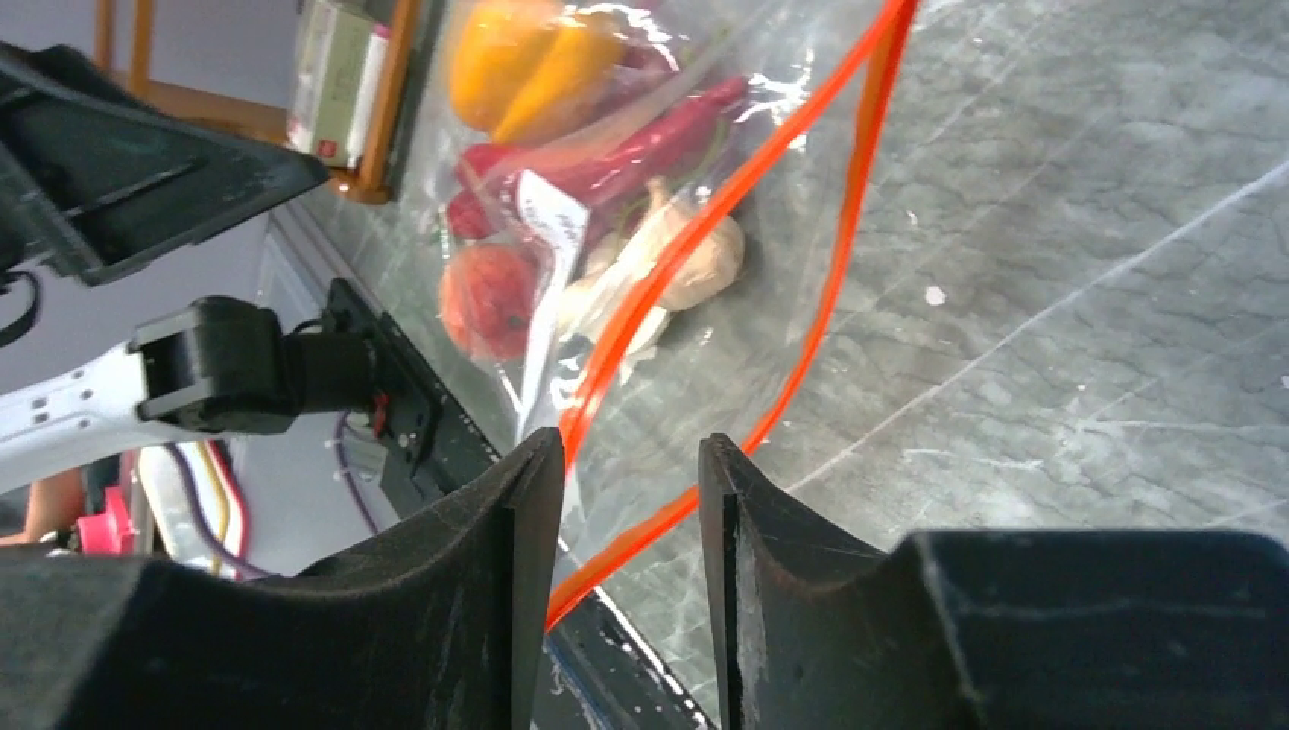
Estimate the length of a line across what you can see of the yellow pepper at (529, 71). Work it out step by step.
Actual size ≈ 7.6 cm
Edges: (449, 71), (610, 71)
Size in the image = 610 - 449 = 161 px
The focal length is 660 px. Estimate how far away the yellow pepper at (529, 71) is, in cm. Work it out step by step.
Distance from the camera = focal length × actual size / size in the image = 660 × 7.6 / 161 = 31.2 cm
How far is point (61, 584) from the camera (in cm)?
3.3
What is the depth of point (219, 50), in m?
0.54
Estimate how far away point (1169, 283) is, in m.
0.19
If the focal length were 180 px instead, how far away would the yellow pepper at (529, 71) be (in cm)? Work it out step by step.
Distance from the camera = focal length × actual size / size in the image = 180 × 7.6 / 161 = 8.5 cm
